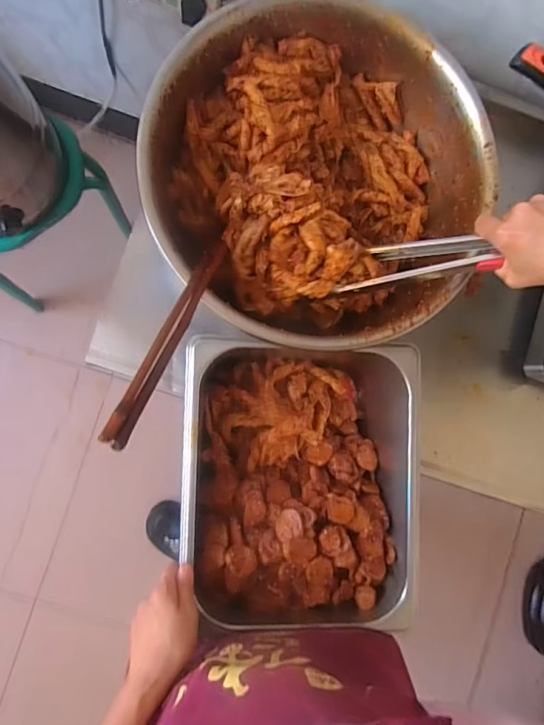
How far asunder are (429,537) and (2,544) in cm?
112.8

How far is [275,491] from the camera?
56.9 cm

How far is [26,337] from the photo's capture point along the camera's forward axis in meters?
1.18

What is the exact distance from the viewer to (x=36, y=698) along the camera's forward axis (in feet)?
3.78

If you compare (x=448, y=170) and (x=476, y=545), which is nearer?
(x=448, y=170)

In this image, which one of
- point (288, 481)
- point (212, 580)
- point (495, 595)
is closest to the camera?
point (212, 580)

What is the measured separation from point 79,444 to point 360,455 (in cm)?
83.3

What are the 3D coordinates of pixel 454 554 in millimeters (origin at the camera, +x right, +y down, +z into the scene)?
(496, 524, 1339)

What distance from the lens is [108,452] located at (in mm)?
1156

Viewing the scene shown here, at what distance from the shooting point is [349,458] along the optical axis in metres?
0.60

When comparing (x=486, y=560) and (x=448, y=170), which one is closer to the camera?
(x=448, y=170)

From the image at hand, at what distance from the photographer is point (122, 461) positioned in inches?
46.78

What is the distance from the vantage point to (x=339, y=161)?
2.117 feet

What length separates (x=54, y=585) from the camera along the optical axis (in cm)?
115.2

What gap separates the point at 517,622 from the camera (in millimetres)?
1274

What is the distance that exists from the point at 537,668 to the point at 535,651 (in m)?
0.04

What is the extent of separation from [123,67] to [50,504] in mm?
1000

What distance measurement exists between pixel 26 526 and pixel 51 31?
43.26 inches

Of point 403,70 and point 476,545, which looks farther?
point 476,545

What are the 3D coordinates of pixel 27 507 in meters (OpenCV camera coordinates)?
(-0.610, 0.361, 1.152)

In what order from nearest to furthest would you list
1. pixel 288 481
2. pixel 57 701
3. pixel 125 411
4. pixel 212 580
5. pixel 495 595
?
pixel 125 411 < pixel 212 580 < pixel 288 481 < pixel 57 701 < pixel 495 595

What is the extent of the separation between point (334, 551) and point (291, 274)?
12.38 inches

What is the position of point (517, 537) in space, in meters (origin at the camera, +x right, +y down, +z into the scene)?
(0.654, 0.468, 1.319)
